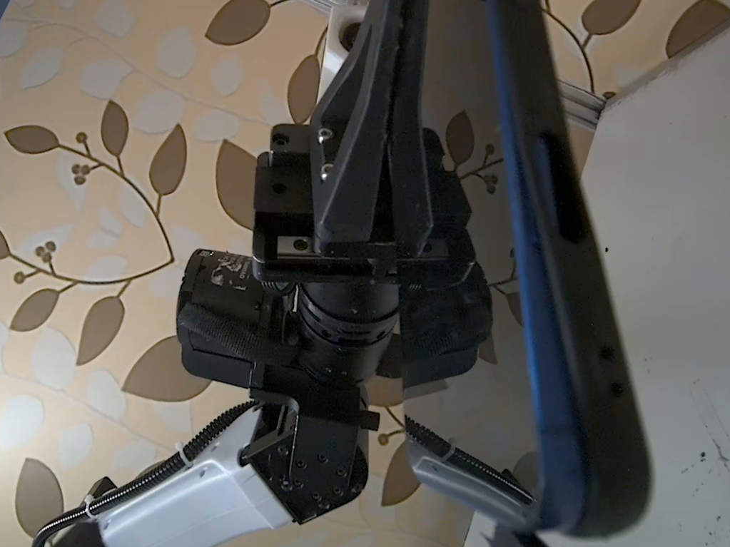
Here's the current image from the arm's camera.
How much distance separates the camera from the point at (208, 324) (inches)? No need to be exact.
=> 10 inches
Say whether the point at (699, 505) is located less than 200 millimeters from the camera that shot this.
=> No
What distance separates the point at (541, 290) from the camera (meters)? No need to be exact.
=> 0.08 meters
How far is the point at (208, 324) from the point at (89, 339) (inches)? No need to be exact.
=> 22 inches
